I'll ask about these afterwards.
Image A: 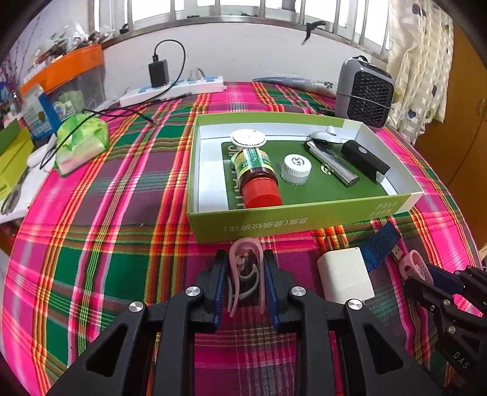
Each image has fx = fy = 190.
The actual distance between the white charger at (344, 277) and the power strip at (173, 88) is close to 441 millimeters.
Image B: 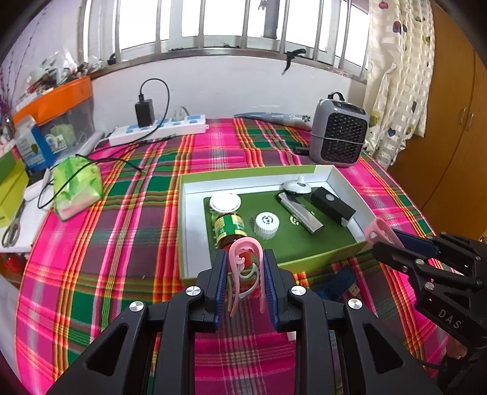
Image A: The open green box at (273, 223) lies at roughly 125 millimeters from the camera.
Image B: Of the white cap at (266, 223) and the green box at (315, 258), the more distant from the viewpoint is the white cap.
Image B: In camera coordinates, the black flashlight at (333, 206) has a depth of 229 millimeters.
